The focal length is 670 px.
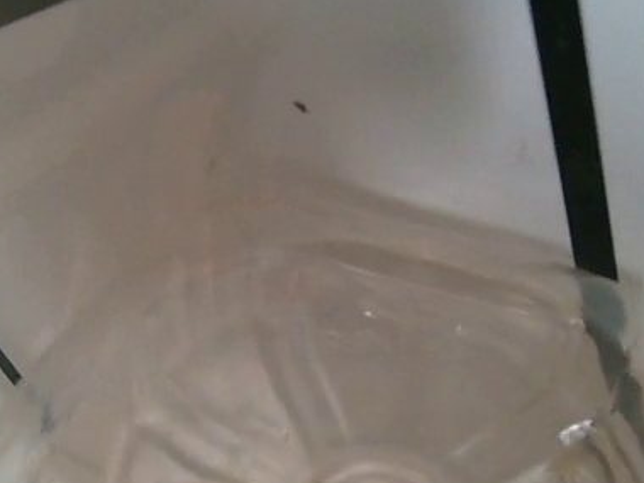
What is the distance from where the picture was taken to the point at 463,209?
0.232ft

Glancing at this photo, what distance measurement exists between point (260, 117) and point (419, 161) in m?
0.018

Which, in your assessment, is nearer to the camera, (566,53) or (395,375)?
(566,53)

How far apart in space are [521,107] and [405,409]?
0.132 ft

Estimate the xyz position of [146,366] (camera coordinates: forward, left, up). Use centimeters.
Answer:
(9.5, 2.5, -1.8)

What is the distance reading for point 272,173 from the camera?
0.249ft

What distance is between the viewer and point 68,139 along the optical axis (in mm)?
83

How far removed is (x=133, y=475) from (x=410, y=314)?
0.048 meters

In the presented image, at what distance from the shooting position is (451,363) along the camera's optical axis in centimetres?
8.1

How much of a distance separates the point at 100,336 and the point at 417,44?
65 mm

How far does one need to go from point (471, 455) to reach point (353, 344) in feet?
0.066

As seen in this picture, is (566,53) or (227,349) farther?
(227,349)

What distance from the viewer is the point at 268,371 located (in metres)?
0.089

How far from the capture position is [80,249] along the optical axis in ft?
0.307

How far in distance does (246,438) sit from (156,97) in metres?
0.047

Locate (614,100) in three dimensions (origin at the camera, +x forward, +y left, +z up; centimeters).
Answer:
(6.0, -2.6, 1.2)

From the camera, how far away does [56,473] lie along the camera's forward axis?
3.88 inches

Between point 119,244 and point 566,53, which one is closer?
point 566,53

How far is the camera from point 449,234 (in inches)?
2.87

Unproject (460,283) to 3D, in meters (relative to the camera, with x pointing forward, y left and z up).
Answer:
(0.076, -0.016, -0.005)

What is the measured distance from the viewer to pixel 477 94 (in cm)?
6.4
